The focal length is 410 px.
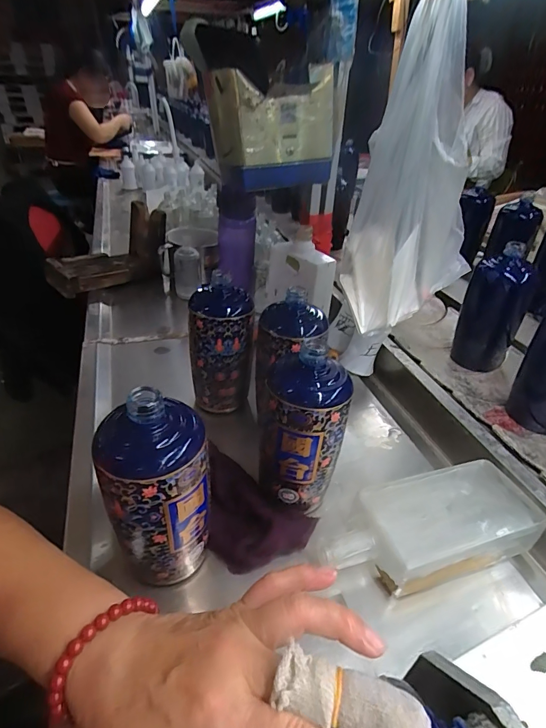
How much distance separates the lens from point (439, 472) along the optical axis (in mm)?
447

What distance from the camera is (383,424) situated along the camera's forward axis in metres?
0.57

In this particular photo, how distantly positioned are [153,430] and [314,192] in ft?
1.56

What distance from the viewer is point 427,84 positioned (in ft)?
1.23

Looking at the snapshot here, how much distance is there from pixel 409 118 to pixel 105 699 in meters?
0.49

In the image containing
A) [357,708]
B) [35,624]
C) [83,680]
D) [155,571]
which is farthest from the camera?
[155,571]

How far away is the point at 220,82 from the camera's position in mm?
494

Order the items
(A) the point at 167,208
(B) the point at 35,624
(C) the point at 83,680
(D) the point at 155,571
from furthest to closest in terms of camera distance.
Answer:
(A) the point at 167,208, (D) the point at 155,571, (B) the point at 35,624, (C) the point at 83,680

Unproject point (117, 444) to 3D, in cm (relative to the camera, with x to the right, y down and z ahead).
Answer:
(-11.1, 5.7, 28.9)

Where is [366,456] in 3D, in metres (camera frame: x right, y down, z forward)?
(0.119, 0.119, 0.520)

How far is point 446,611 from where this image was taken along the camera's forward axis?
14.90 inches

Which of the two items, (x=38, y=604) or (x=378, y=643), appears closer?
(x=378, y=643)

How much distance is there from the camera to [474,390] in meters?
0.60

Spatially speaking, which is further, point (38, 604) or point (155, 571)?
point (155, 571)

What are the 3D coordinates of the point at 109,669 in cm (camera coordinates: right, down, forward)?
(-8.0, 14.8, 19.7)

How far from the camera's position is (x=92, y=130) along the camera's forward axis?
83.79 inches

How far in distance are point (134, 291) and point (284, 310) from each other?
1.620 feet

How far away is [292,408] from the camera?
35.4 centimetres

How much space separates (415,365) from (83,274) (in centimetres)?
67.6

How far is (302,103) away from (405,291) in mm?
280

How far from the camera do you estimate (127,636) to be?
0.21 meters

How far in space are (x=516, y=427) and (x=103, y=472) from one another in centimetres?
51.0

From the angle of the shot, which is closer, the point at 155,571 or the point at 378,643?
the point at 378,643
